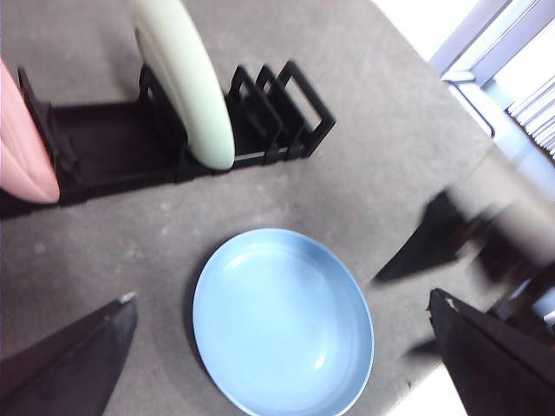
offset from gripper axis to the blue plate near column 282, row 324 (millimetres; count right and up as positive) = [-3, -189]
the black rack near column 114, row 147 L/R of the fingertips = left
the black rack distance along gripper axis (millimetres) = 331
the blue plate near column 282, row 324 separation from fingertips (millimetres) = 306
